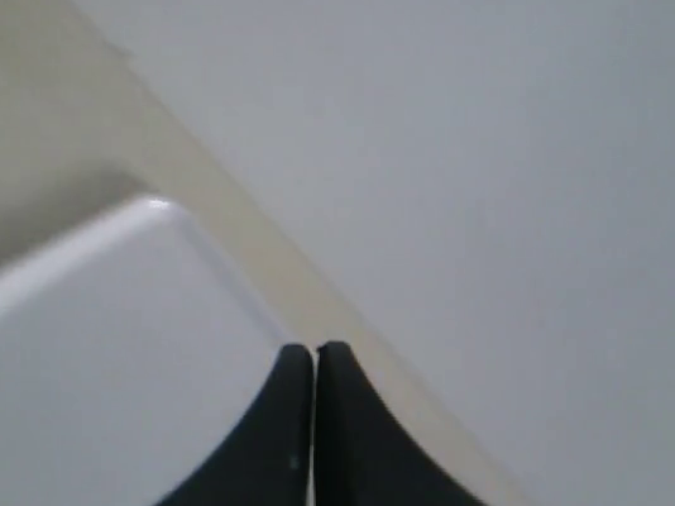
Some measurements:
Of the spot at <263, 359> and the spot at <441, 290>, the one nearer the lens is the spot at <263, 359>.
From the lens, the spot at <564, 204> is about 18in away.
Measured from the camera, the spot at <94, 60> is 19in away.
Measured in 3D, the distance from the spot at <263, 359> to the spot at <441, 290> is 6in.
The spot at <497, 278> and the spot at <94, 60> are 14in apart.
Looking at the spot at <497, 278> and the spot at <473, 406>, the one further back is the spot at <473, 406>.
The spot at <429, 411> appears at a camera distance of 23in.
